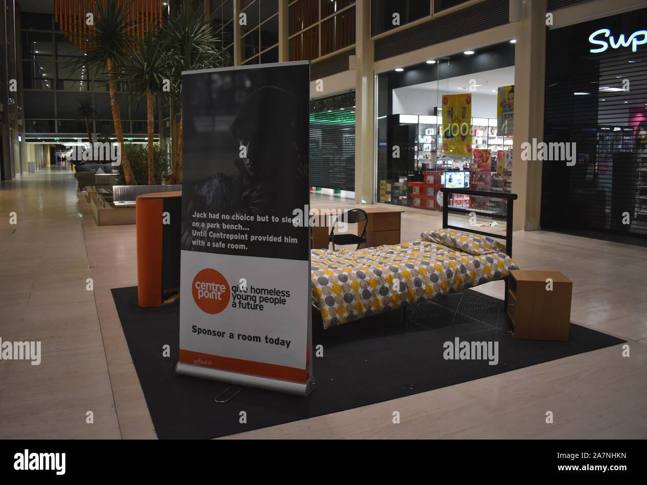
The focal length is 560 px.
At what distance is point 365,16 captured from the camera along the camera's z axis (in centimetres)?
1333

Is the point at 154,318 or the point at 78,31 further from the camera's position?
the point at 78,31

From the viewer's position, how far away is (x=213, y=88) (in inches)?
122

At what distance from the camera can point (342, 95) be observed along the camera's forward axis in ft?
49.5

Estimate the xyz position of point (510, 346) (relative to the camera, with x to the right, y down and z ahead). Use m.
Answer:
(1.25, 0.69, 3.77)

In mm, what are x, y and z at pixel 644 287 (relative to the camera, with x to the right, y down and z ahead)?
(3039, 423, 5362)

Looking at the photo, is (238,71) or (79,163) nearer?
(238,71)

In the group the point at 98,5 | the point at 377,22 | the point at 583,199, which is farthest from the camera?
the point at 377,22

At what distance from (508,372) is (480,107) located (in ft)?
26.3

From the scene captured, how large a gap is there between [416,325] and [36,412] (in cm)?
257

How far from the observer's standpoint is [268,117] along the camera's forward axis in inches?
116

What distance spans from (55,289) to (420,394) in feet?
12.7

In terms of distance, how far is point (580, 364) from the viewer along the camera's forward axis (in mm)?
3455

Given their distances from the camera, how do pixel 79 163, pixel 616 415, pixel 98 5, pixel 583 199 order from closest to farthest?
1. pixel 616 415
2. pixel 583 199
3. pixel 98 5
4. pixel 79 163

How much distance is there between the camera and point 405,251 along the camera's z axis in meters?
4.84

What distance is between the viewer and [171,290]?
501cm

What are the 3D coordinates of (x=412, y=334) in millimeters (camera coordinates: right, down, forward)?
(633, 657, 4027)

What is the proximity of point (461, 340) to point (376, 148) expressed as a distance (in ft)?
33.8

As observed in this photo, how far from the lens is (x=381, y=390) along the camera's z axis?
3076 millimetres

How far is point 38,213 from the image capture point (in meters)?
11.7

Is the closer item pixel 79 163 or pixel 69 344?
pixel 69 344

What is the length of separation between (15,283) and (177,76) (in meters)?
6.24

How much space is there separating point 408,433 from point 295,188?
1307mm
